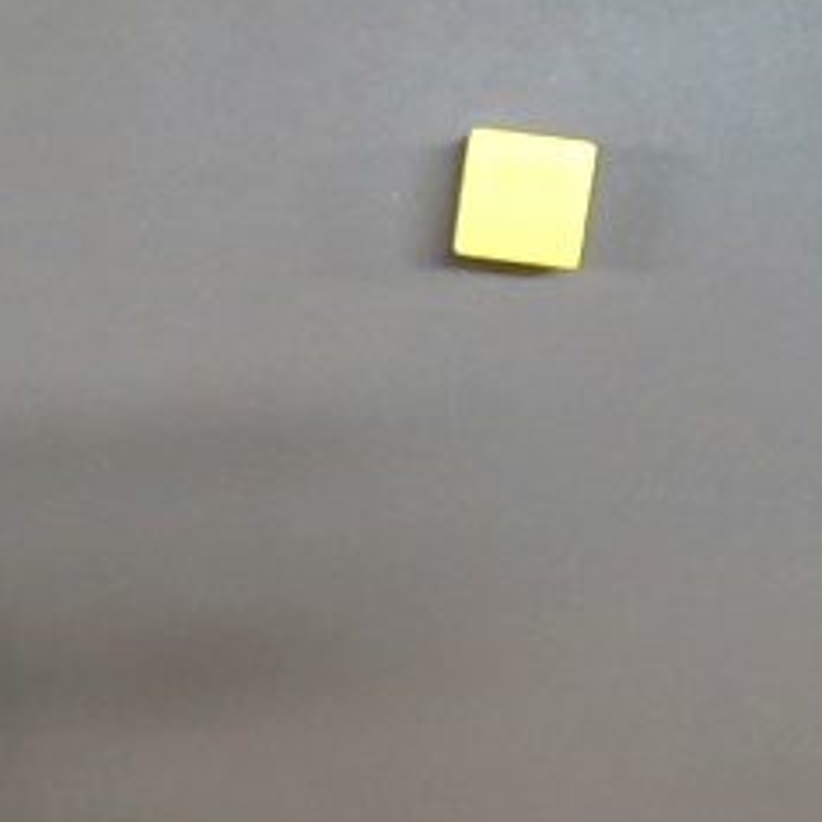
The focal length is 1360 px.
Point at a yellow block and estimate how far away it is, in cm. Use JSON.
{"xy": [526, 180], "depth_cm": 53.5}
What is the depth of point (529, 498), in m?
0.611
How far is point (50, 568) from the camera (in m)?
0.629
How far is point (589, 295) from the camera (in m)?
0.589
